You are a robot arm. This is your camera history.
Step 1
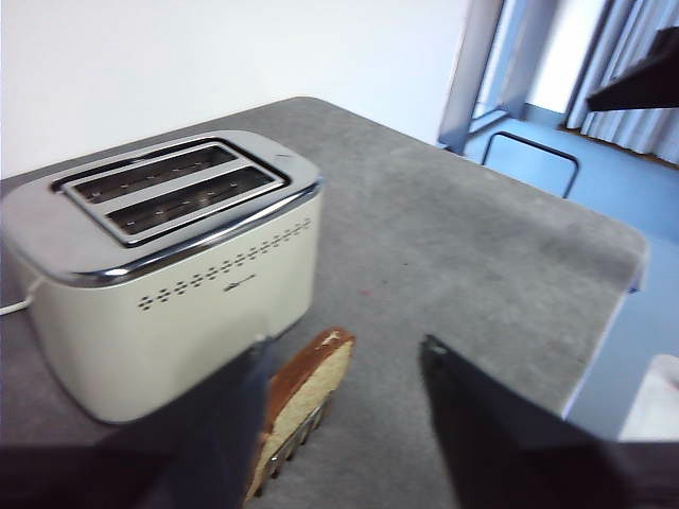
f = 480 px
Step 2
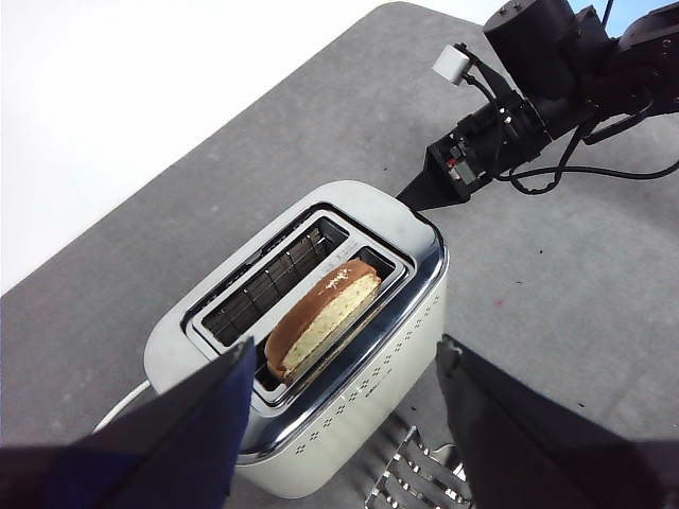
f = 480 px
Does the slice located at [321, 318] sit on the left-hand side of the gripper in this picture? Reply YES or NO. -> YES
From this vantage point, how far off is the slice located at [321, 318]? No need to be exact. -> 33 cm or so.
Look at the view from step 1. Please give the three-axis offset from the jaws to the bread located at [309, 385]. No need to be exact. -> 3 cm left, 12 cm down and 16 cm forward, gripper frame.
